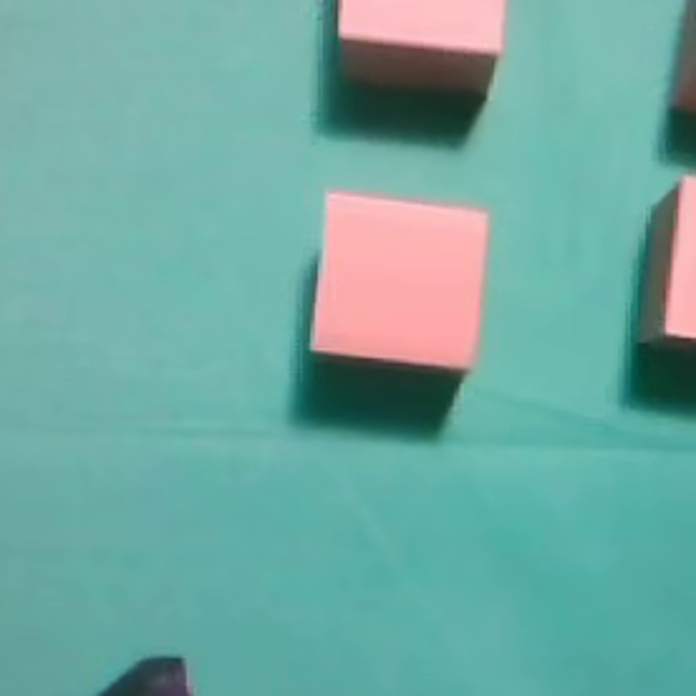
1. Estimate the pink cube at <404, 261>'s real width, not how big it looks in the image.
0.030 metres
